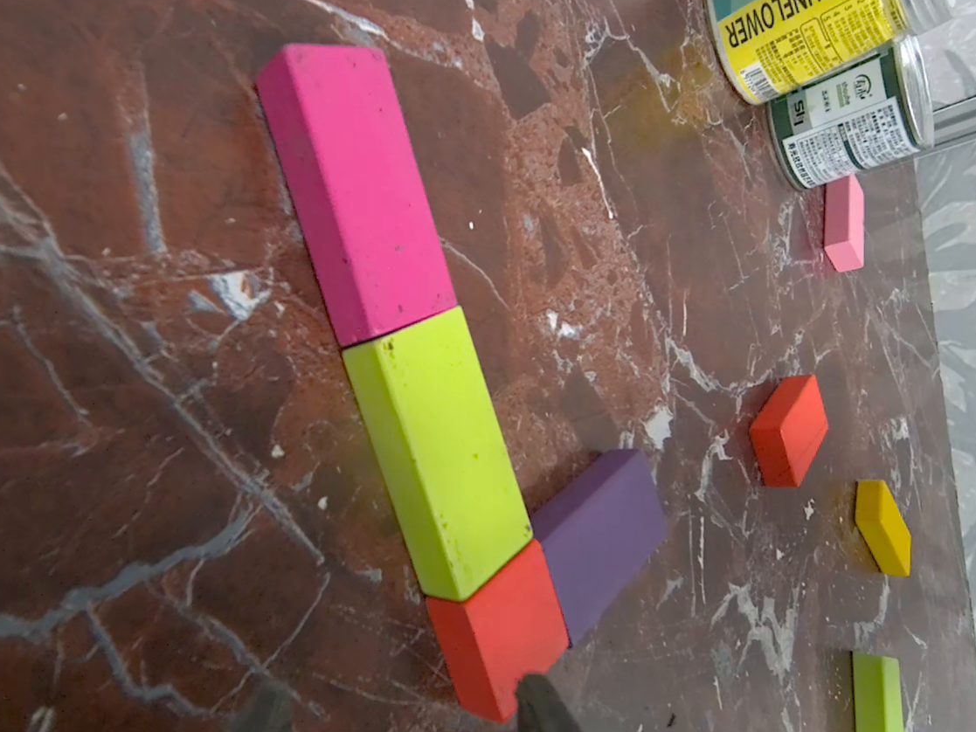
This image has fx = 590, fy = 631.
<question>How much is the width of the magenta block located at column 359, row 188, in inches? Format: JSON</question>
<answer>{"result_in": 1.2}</answer>
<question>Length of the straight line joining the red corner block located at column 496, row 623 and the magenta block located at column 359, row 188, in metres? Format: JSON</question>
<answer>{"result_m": 0.100}</answer>
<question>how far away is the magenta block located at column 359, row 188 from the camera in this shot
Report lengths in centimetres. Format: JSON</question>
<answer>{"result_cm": 12.9}</answer>
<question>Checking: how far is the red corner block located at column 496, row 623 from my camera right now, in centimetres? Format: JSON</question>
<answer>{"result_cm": 14.0}</answer>
